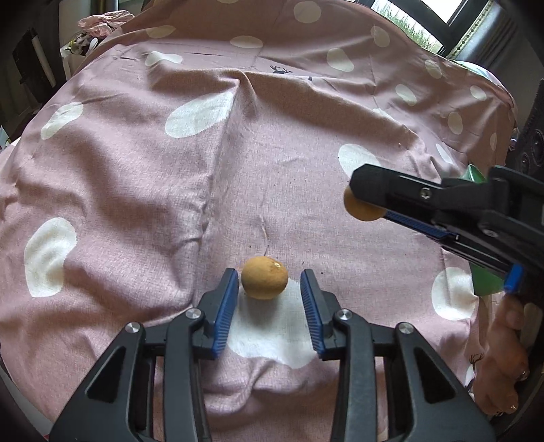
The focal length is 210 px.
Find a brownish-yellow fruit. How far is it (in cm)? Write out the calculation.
Pixel: (265, 276)
Opposite edges: (241, 272), (286, 284)
Apparent span = sqrt((286 - 241)**2 + (284 - 272)**2) = 47 px
True span ~ 2.6 cm
Depth = focal length * true span / apparent span = 210 * 2.6 / 47 = 11.6 cm
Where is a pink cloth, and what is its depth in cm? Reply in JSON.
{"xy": [208, 138], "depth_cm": 13.1}
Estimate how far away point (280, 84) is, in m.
0.199
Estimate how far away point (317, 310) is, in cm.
8.1
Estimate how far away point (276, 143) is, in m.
0.189
